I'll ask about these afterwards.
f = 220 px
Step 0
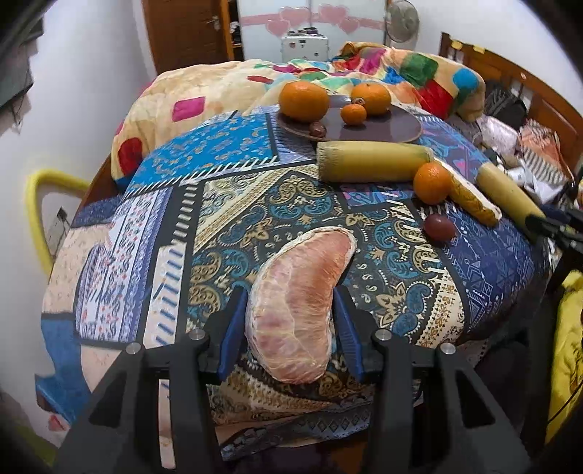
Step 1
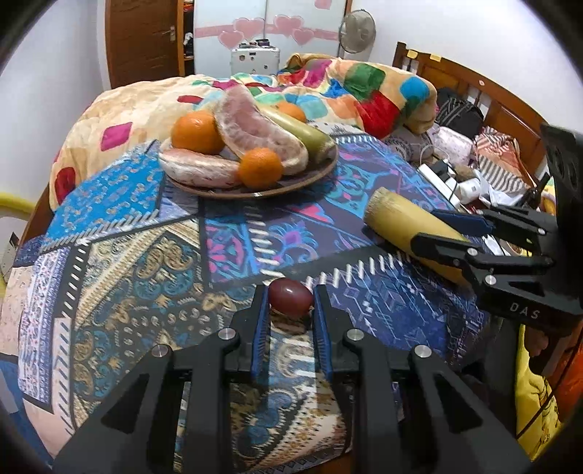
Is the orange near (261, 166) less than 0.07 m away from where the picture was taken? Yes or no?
no

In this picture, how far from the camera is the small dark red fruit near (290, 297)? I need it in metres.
0.110

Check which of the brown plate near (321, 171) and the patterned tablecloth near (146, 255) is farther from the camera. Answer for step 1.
brown plate

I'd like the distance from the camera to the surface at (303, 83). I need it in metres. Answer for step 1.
0.802

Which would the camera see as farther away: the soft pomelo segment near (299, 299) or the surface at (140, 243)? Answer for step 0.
surface at (140, 243)

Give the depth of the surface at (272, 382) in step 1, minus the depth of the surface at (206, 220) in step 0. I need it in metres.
-0.077

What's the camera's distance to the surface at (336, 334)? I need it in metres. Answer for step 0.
0.109

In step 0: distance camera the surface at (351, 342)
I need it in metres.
0.076

